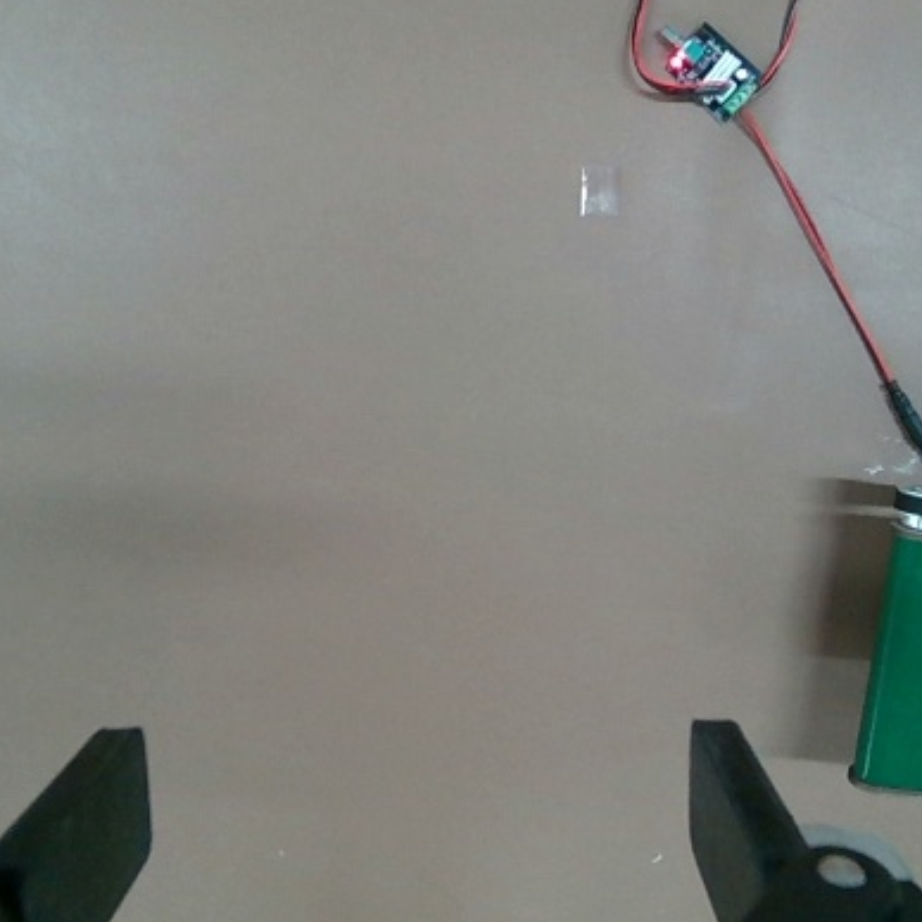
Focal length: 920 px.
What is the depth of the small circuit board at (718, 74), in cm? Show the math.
Physical size ≈ 6.1 cm
Opposite edges: (672, 31), (746, 101)
Size in pixels = sqrt((746 - 672)^2 + (101 - 31)^2) = 102 px
Depth = focal length * physical size / size in pixels = 920 * 6.1 / 102 = 55.0 cm
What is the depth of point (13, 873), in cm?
11.3
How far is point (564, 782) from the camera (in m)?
0.605
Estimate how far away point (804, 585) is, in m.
0.592
